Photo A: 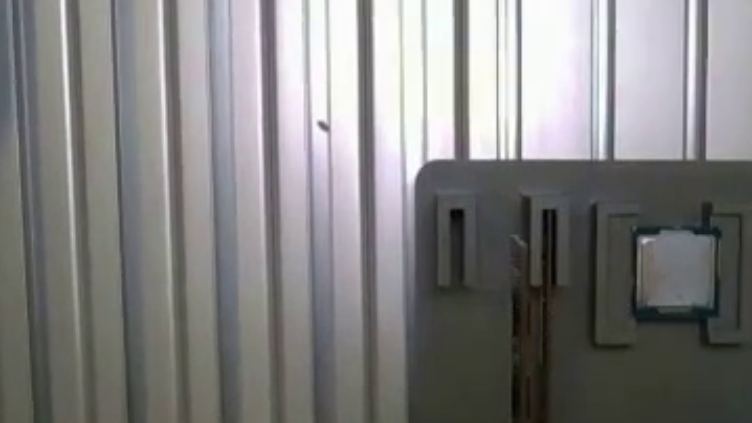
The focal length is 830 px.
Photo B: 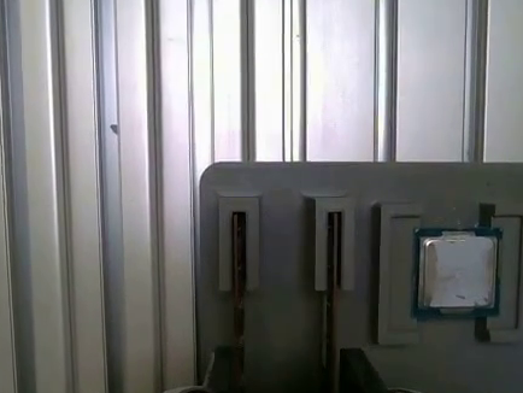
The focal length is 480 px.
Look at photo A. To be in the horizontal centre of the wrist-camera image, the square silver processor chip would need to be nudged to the left.
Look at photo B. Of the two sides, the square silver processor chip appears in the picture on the right.
